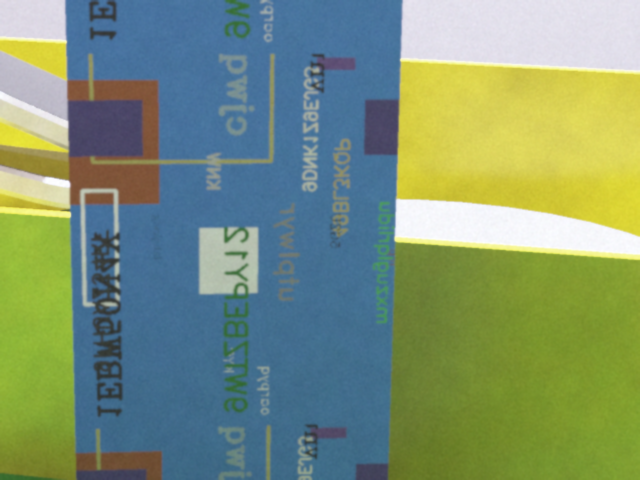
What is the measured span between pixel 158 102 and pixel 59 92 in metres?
0.243

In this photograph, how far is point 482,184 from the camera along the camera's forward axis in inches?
27.06

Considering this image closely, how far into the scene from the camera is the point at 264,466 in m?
0.340

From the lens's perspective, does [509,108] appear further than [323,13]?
Yes

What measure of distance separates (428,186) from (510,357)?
26.3 centimetres

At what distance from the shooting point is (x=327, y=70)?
0.319m

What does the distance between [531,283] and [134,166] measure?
0.463 feet

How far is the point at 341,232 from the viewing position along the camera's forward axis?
1.076 feet

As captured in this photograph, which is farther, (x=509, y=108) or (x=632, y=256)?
(x=509, y=108)

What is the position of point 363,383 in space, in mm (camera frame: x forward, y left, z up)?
(337, -9, -28)

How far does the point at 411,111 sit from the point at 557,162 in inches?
2.42

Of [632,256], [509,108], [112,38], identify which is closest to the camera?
[112,38]

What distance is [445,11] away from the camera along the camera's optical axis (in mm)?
3669

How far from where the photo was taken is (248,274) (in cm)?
32.8

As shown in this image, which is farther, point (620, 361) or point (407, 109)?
point (407, 109)

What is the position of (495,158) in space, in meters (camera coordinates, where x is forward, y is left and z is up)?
(0.683, -0.070, 0.033)

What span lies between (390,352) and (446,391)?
0.108 m

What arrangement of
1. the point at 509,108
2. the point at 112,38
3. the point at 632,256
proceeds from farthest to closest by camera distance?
the point at 509,108, the point at 632,256, the point at 112,38

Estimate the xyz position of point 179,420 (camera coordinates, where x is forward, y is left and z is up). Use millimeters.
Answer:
(335, 28, -35)

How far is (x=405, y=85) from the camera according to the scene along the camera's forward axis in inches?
26.88

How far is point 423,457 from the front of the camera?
1.465ft

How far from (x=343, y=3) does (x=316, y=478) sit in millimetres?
95

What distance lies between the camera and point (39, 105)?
51.0 centimetres
